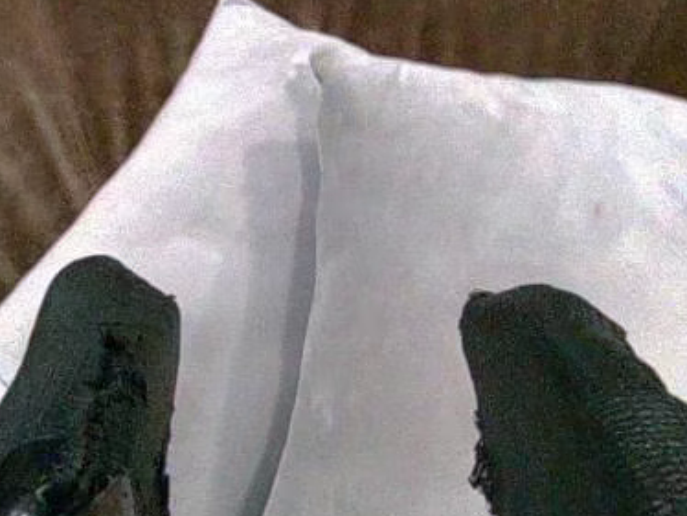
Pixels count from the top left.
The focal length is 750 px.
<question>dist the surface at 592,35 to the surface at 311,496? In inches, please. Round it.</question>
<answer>14 inches.</answer>
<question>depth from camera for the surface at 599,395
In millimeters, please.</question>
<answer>73 millimeters.</answer>
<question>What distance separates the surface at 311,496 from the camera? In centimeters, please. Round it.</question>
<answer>33 centimeters.</answer>
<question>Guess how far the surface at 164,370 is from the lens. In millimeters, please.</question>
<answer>85 millimeters.</answer>
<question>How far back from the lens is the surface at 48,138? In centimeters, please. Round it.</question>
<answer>58 centimeters.</answer>
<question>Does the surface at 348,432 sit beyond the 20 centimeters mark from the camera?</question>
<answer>Yes.</answer>
